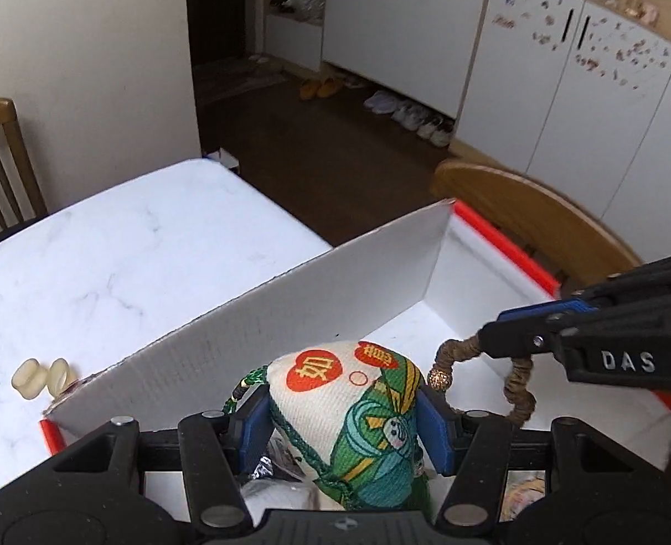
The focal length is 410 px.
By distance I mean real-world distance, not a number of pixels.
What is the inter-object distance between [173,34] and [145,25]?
3.64 inches

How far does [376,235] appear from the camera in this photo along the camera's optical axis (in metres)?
0.24

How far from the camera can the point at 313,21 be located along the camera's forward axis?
7.302 feet

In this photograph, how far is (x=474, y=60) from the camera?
1.62m

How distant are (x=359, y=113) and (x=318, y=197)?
85.2cm

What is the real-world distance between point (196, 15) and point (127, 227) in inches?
102.74

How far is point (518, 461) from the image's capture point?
0.09 metres

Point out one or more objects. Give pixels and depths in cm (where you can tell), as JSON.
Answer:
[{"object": "bracelet", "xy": [516, 385]}, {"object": "white marble table", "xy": [73, 269], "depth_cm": 34.9}, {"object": "open white cardboard box", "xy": [294, 313], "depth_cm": 24.1}, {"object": "stuffed cloth pouch", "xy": [350, 402], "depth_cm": 12.6}]

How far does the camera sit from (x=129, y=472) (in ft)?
0.23

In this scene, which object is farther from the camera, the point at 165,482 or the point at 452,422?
the point at 165,482

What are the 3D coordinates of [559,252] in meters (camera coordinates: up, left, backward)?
(0.027, -0.267, -0.445)

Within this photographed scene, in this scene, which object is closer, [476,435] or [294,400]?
[476,435]

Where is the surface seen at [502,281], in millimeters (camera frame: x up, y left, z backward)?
(-5, -112, -263)

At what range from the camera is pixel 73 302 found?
323mm

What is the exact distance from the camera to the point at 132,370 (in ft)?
0.58

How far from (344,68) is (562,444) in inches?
102.69

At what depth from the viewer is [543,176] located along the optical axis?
1640mm

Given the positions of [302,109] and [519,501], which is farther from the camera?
[302,109]
